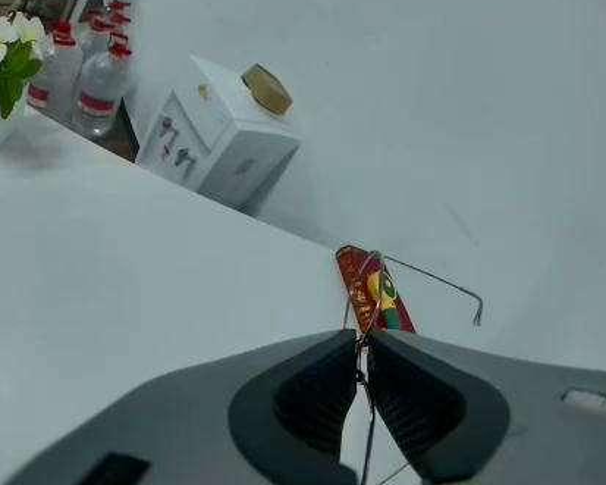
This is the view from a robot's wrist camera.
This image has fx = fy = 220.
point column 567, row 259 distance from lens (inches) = 15.8
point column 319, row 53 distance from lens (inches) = 23.7
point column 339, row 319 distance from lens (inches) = 18.6
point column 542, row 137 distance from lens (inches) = 14.0
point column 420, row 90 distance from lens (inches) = 19.6
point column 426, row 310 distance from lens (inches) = 27.2
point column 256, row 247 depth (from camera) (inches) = 17.2
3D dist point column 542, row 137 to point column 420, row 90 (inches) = 16.1
